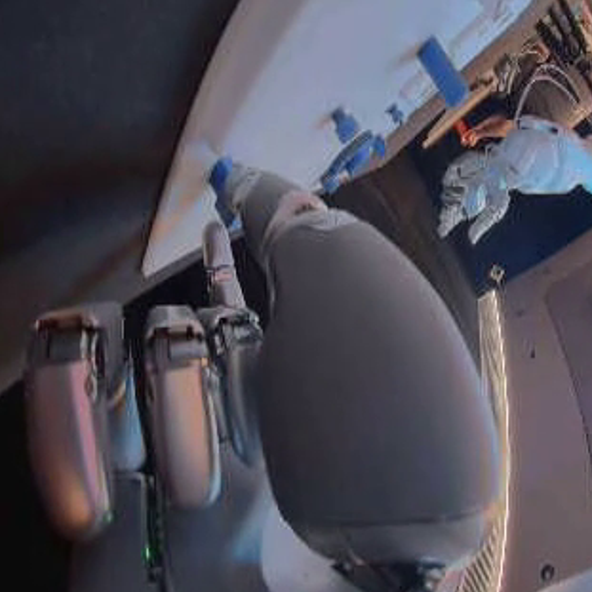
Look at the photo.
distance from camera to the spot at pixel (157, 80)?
About 0.064 m.
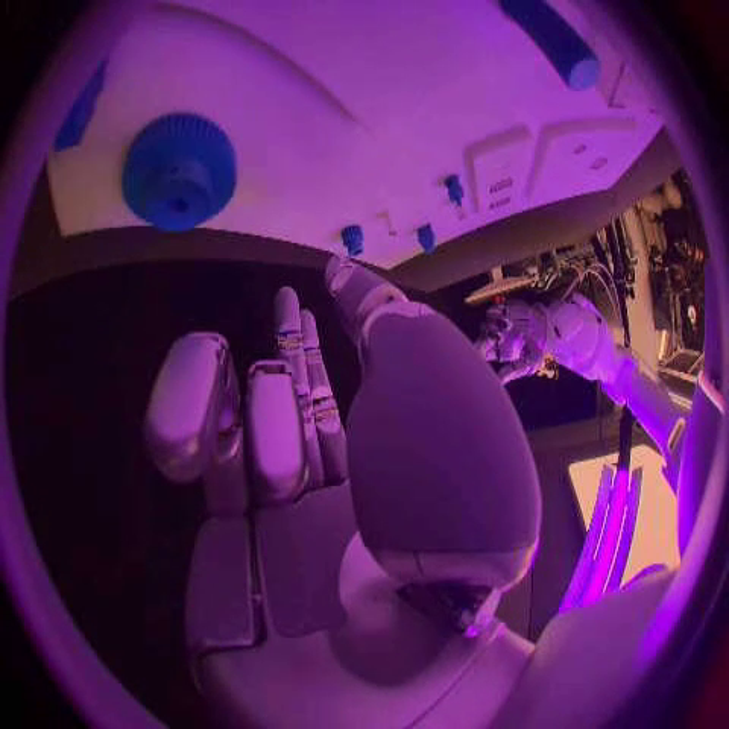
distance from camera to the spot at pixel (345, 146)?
About 0.097 m.
